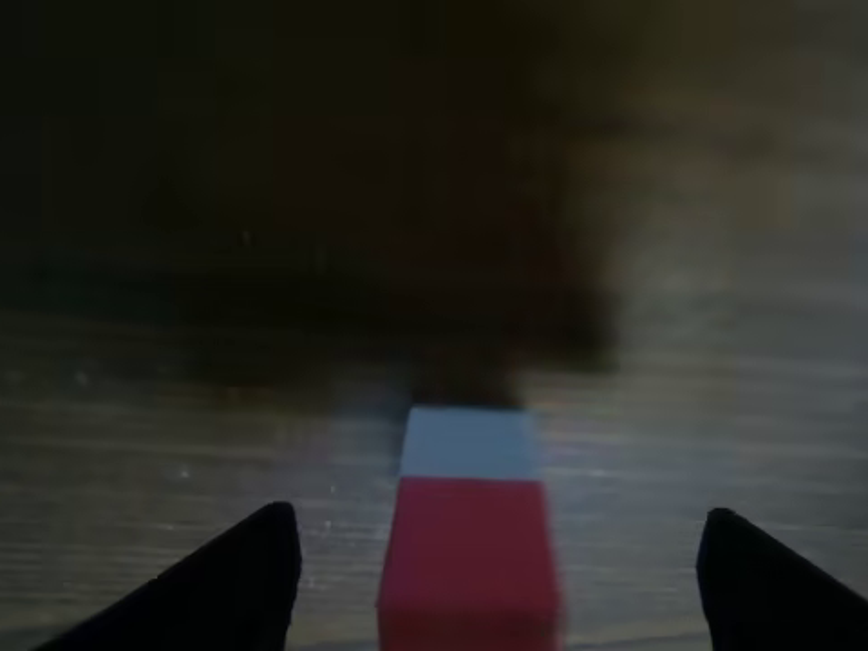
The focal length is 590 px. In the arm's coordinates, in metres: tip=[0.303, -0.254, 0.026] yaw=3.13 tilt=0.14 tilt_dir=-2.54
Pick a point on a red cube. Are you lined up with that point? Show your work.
Red cube: pixel (467, 561)
Where the gripper would land: (488, 467)
Offset right in the picture: about -0.004 m
Offset up in the picture: about 0.007 m, after correcting for the viewing angle (in raw pixels, the point is below the landing spot)
Picture right, in the arm's axes = (cos(yaw), sin(yaw)) = (cos(3.13), sin(3.13)) = (-1.000, 0.012)
Picture up, in the arm's axes = (-sin(yaw), cos(yaw)) = (-0.012, -1.000)
Move = offset right * picture right + offset up * picture up = -0.004 * (-1.000, 0.012) + 0.007 * (-0.012, -1.000) = (0.004, -0.007) m
Goal = tip + move = (0.303, -0.254) + (0.004, -0.007) = (0.307, -0.261) m
Distance to move = sqrt(0.004^2 + (-0.007)^2) = 0.008 m
Lined up (within 0.02 m)? 0.008 < 0.02, so yes
